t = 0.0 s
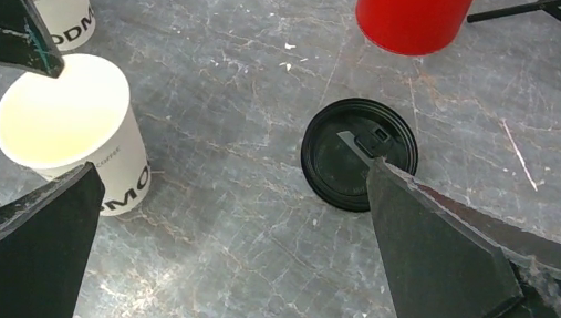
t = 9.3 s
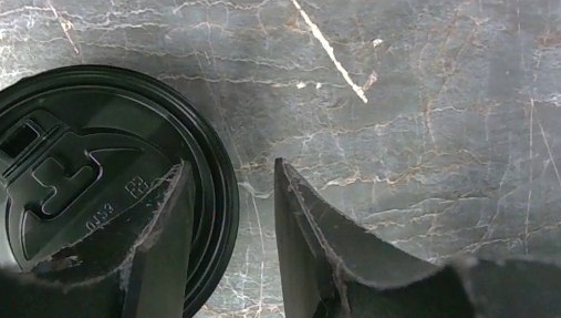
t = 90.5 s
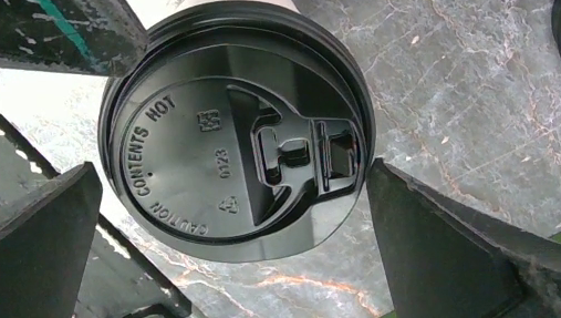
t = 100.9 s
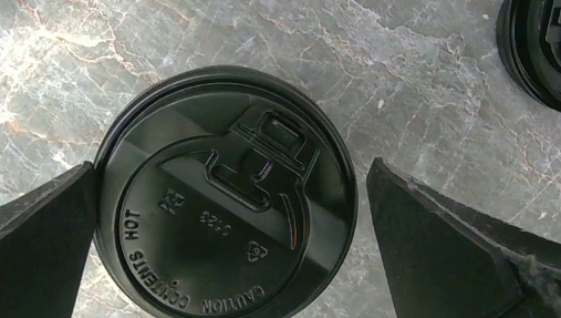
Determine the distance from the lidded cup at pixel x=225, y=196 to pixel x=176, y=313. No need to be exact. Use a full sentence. Measured in 3D, the distance from the lidded cup at pixel x=225, y=196 to pixel x=176, y=313 is 41 millimeters.
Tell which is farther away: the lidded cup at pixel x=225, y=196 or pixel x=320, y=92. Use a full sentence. Measured from the camera, the farther of the lidded cup at pixel x=225, y=196 and pixel x=320, y=92 is pixel x=320, y=92.
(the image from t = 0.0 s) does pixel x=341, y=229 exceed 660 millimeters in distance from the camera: nope
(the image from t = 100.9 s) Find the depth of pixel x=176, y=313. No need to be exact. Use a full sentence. The photo places pixel x=176, y=313 at a depth of 154 millimeters.
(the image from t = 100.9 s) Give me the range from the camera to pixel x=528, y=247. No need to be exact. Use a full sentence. The range from the camera to pixel x=528, y=247 is 88 millimeters.
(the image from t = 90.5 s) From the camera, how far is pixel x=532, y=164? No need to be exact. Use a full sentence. The camera is separated from pixel x=532, y=164 by 322 millimeters.
